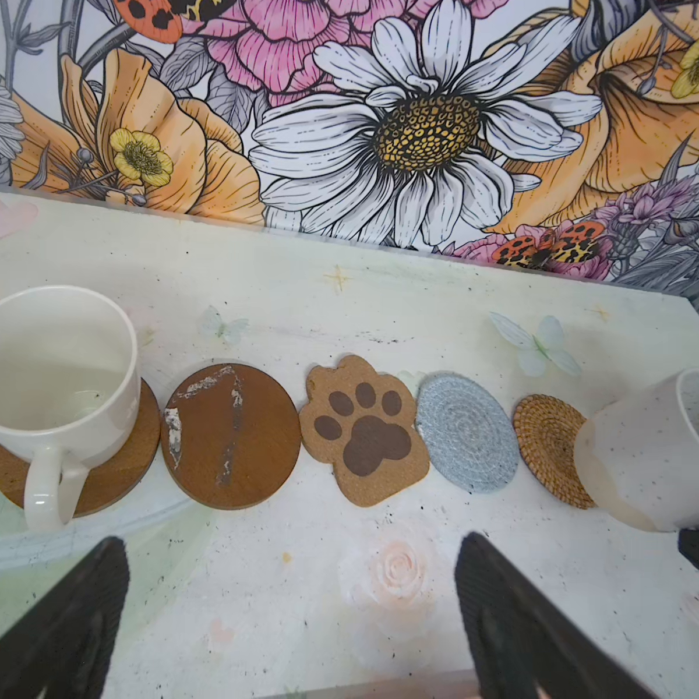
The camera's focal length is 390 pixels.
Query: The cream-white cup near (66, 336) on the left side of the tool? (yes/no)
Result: yes
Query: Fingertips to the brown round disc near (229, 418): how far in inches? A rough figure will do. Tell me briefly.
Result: I estimate 9 in.
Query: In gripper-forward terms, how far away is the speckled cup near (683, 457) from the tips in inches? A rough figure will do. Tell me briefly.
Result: I'd say 5 in.
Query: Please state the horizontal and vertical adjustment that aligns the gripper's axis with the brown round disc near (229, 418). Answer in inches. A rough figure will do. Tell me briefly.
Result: The gripper should go 2 in left and 4 in down.
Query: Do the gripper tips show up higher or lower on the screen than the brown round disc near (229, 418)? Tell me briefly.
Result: In the photo, the gripper tips appear lower than the brown round disc near (229, 418).
